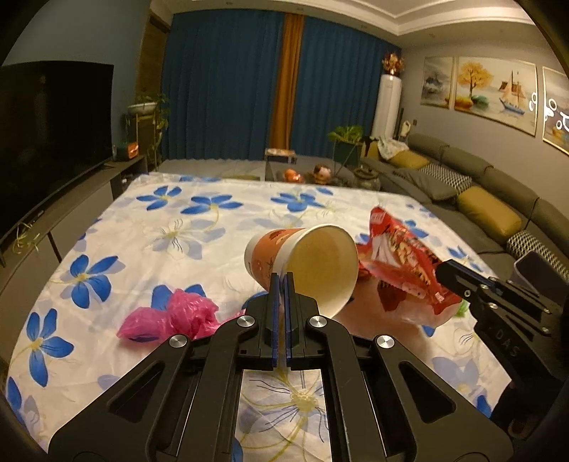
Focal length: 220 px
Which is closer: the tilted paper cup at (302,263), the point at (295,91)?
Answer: the tilted paper cup at (302,263)
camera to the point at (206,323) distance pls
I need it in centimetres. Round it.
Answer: around 13 cm
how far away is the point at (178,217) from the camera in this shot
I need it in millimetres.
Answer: around 325 mm
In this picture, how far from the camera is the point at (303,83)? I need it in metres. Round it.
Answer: around 2.55 m
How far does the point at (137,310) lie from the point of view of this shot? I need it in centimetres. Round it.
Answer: around 15 cm
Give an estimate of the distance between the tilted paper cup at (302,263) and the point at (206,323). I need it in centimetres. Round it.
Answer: around 8 cm
